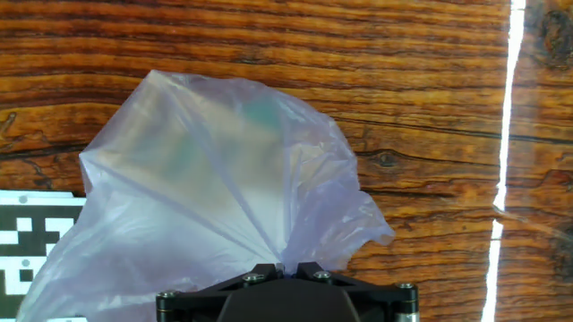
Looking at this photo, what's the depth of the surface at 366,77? 54.5cm.
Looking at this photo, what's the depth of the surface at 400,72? 55.0cm.
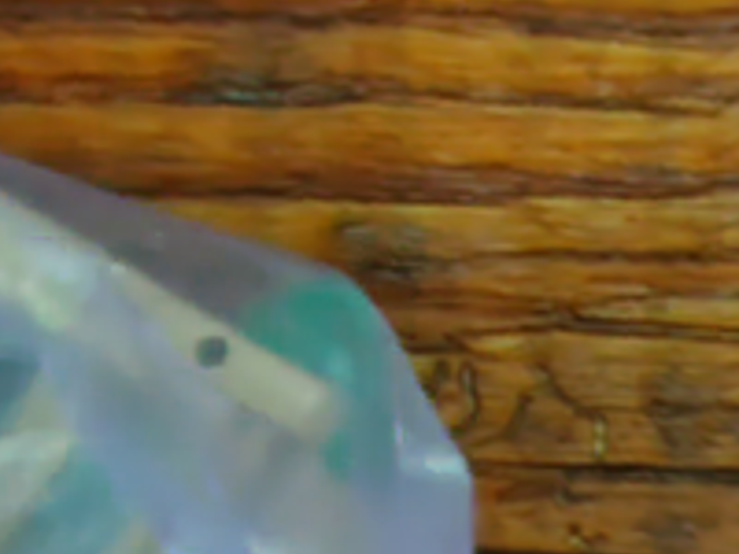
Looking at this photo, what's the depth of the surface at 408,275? 50.0cm.
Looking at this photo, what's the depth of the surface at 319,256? 49.5cm.
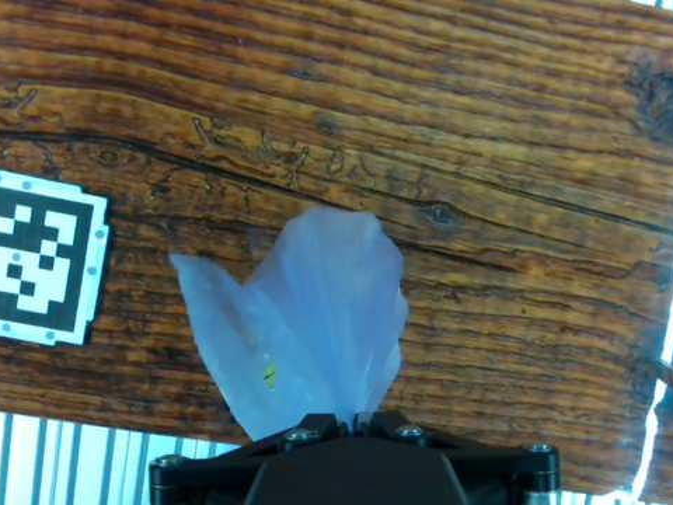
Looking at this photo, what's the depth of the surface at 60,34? 72.2cm.
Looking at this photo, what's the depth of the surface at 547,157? 75.6cm.
